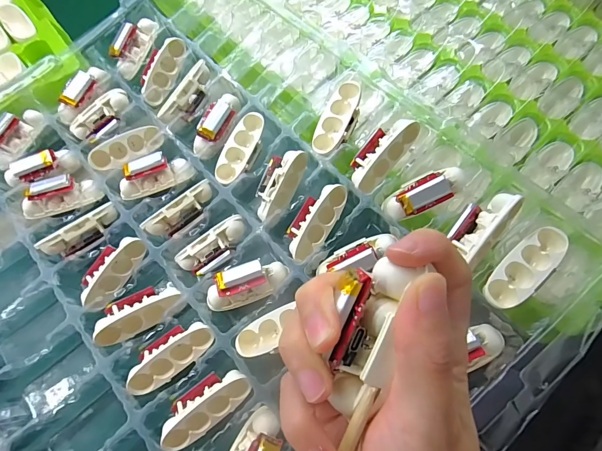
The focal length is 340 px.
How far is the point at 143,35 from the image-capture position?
13.51 inches

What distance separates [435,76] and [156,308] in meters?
0.336

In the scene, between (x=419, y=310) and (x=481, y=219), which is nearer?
(x=419, y=310)

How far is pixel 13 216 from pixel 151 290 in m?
0.135

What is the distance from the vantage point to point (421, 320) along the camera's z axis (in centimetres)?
10.6

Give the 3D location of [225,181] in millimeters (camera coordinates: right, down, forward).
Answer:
(-64, -37, 286)

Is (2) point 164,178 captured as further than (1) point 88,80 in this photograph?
No

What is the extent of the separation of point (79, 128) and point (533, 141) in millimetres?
427

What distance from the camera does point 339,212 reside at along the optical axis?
0.864 feet

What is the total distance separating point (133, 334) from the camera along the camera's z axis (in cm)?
25.5

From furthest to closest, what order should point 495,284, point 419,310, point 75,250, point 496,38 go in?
point 496,38 > point 75,250 > point 495,284 > point 419,310

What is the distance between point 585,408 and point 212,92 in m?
1.061

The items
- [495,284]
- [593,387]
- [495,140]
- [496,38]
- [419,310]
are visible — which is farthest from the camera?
[593,387]

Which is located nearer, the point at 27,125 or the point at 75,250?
the point at 75,250

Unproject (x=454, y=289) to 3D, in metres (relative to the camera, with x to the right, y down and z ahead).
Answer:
(0.057, 0.024, 0.127)

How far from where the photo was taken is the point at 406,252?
0.382 ft

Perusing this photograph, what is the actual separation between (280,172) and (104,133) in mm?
180

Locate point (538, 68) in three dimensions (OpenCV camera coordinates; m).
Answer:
(0.245, -0.162, 0.351)

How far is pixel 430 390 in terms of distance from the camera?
4.20 inches

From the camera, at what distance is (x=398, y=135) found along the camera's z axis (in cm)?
24.9

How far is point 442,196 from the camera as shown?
0.239 meters

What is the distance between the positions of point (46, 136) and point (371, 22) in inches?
13.93

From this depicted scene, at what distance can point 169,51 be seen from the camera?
0.319 metres
